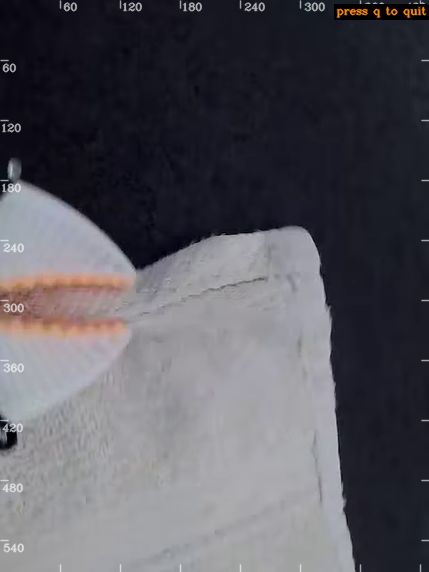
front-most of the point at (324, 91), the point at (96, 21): the point at (96, 21)
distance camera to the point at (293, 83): 13.9 centimetres
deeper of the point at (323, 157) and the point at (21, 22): the point at (323, 157)
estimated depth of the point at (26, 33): 10.0 centimetres
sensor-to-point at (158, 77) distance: 11.8 centimetres
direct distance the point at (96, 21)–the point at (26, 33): 2.0 centimetres
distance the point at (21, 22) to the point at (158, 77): 4.3 centimetres
